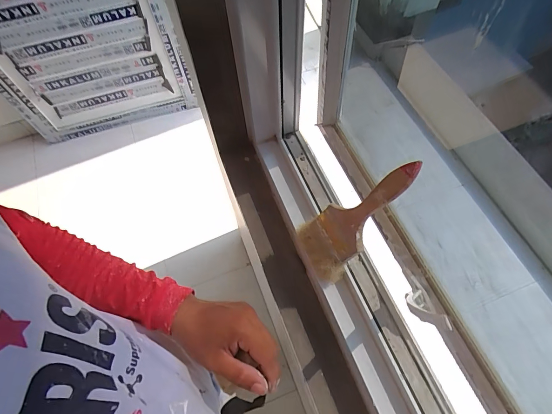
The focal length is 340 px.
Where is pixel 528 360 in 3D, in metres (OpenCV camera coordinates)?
(1.017, 0.618, 1.352)

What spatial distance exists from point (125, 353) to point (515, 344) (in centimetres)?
162.6

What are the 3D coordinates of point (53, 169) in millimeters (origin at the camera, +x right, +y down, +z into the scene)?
(-1263, -212, 1904)

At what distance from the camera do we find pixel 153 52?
1.573m

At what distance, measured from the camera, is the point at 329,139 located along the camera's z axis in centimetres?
50.2

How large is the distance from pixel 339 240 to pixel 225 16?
1.059 ft

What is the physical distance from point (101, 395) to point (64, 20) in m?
1.574

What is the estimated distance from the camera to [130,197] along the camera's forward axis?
197.1 cm

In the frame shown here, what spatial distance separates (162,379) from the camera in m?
0.322

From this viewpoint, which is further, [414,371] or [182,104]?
[182,104]

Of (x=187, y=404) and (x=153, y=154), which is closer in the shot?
(x=187, y=404)

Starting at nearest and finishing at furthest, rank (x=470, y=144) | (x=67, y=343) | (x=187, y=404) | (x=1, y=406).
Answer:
1. (x=1, y=406)
2. (x=67, y=343)
3. (x=187, y=404)
4. (x=470, y=144)

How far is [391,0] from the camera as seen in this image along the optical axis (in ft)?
5.704

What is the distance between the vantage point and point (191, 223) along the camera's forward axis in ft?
6.642

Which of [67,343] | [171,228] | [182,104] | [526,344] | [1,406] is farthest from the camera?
[171,228]

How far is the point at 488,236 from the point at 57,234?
1.638 metres

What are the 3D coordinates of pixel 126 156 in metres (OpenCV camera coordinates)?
(-0.830, -0.278, 1.863)

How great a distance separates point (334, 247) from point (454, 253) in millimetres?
1358

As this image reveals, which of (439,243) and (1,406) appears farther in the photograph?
(439,243)

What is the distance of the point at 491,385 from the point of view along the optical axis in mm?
344

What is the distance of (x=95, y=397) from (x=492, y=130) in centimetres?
180.3

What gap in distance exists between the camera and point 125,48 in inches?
59.19

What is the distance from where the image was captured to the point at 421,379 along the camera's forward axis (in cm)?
38.5
